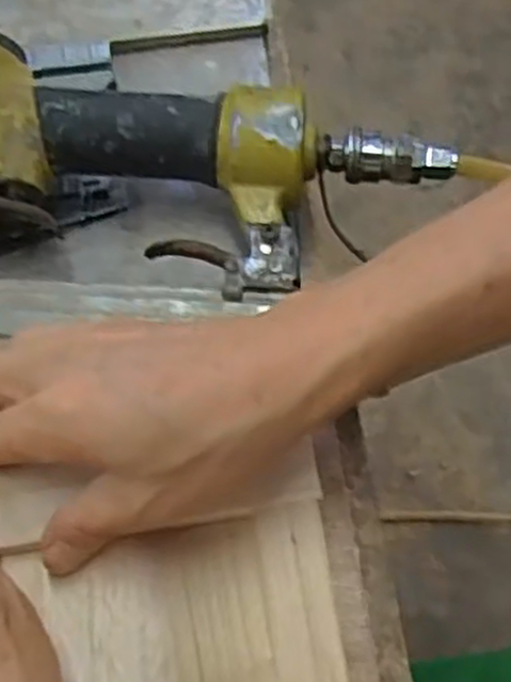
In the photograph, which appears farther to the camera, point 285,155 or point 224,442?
point 285,155

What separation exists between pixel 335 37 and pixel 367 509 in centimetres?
120.4

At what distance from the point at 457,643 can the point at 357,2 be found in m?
1.061

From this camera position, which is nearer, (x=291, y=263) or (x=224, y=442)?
(x=224, y=442)

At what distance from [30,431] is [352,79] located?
3.973 feet

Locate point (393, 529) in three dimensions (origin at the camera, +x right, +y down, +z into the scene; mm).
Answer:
(171, 235, 1000)

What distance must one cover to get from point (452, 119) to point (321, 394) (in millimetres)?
1161

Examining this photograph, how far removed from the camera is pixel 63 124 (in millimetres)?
379

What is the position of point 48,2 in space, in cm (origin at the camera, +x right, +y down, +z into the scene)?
(-10.7, -17.6, 47.5)

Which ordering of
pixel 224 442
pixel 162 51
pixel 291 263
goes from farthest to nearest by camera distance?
pixel 162 51
pixel 291 263
pixel 224 442

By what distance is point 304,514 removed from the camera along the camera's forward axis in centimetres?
31.3

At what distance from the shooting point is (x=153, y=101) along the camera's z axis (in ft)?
1.247

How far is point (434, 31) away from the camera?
1.422 metres

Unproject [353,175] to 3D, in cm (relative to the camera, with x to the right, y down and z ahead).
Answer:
(4.5, -7.3, 38.2)

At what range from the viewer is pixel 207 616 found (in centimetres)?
30.6

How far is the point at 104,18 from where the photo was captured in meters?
0.467

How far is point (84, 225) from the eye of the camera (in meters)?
0.411

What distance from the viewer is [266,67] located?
1.500ft

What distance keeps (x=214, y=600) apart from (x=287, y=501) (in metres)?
0.046

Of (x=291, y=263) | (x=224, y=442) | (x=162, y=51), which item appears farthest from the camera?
(x=162, y=51)

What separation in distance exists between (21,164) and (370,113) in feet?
3.350

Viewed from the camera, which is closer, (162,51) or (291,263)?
(291,263)

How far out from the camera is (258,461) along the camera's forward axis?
0.269m
